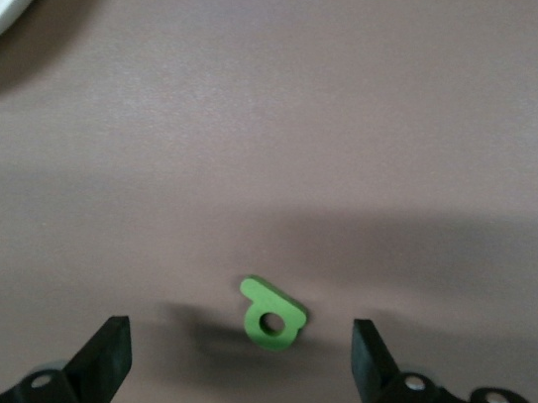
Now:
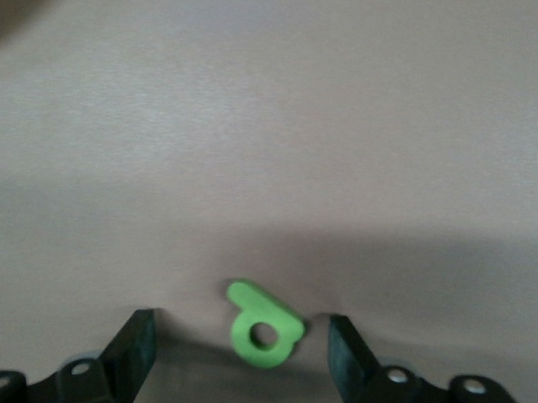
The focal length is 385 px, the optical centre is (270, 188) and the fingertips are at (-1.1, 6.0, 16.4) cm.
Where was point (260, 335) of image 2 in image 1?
[269, 323]
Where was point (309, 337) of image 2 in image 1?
[312, 324]
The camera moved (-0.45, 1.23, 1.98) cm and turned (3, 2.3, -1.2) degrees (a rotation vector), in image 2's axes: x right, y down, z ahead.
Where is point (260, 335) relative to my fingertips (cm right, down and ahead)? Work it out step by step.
Match in image 1: (269, 323)
Lens distortion: small, but the point shifts too little to triangulate reliably
Depth ~ 14.9 cm
Right of the camera = (x - centre x) * depth / focal length = (260 - 270) * 14.9 / 385 = -0.4 cm
Down from the camera = (y - centre y) * depth / focal length = (335 - 188) * 14.9 / 385 = 5.7 cm
From the fingertips = (right, down, depth) - fingertips = (-0.4, 5.7, 14.9) - (-1.1, 6.0, 16.4) = (0.7, -0.3, -1.5) cm
If I closed now, would that point be between the fingertips? yes
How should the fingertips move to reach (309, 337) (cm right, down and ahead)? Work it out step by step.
Match in image 1: (312, 324)
Lens distortion: small
With the camera's turn undone = (312, 324) rotated by (-3, -2.3, 1.2) degrees = (294, 347)
Disparity in x = 294 - 309 = -15 px
Pixels from centre = 294 - 270 = 24 px
Depth = (focal length * move right - pixels from centre * move ahead) / disparity = (385 * (-0.45) - 24 * 1.98) / (-15) = (-173.25 - 47.52) / (-15) = -220.77 / (-15) = 14.7 cm
Right of the camera = (x - centre x) * depth / focal length = (309 - 270) * 14.7 / 385 = 1.5 cm
Down from the camera = (y - centre y) * depth / focal length = (337 - 188) * 14.7 / 385 = 5.7 cm
From the fingertips = (right, down, depth) - fingertips = (1.5, 5.7, 14.7) - (-1.1, 6.0, 16.4) = (2.6, -0.3, -1.7) cm
If I closed now, would that point be between the fingertips? maybe
